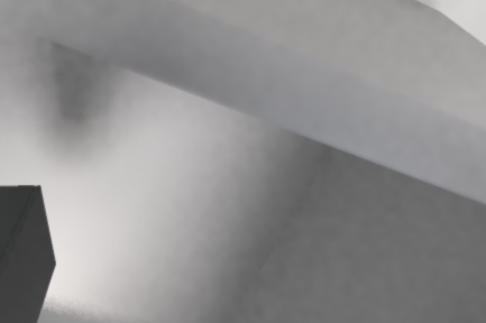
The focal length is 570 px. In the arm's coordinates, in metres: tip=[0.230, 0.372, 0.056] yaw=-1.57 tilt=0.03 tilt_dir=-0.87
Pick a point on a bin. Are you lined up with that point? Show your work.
Bin: pixel (183, 184)
Spot straight below the gripper: (235, 160)
Offset right in the image ≈ -0.014 m
Offset up in the image ≈ -0.007 m
Image right, in the arm's axes = (cos(yaw), sin(yaw)) = (cos(-1.57), sin(-1.57)) = (0.001, -1.000)
Image up, in the arm's axes = (-sin(yaw), cos(yaw)) = (1.000, 0.001)
Move = offset right × image right + offset up × image up = -0.014 × (0.001, -1.000) + (-0.007) × (1.000, 0.001) = (-0.007, 0.014) m
New position = tip + move = (0.230, 0.372) + (-0.007, 0.014) = (0.223, 0.386) m
Distance to move = √((-0.007)² + 0.014²) = 0.016 m
Lined up (within 0.02 m)? 0.016 < 0.02, so yes
